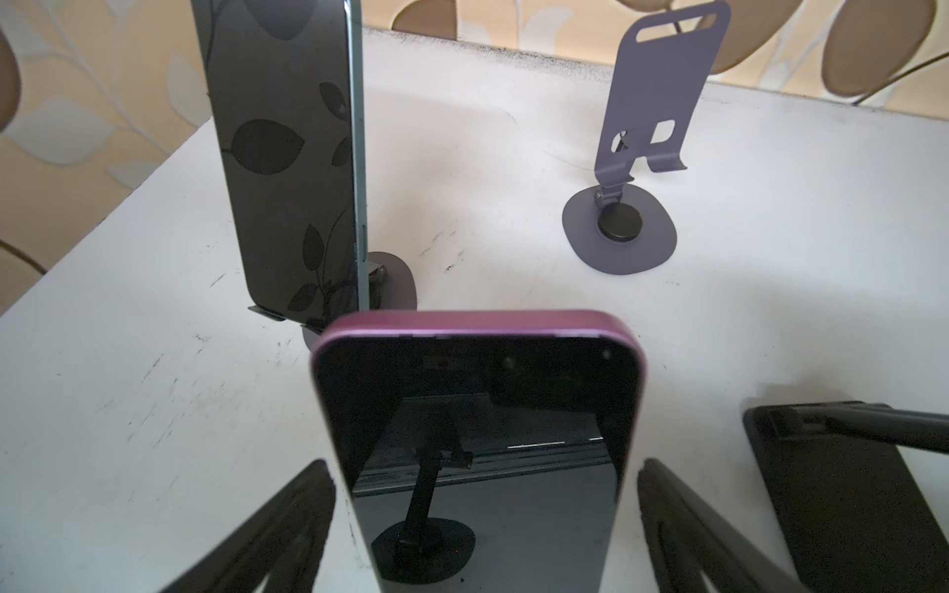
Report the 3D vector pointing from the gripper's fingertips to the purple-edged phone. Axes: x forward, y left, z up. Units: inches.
(-0.8, 0.0, 1.0)
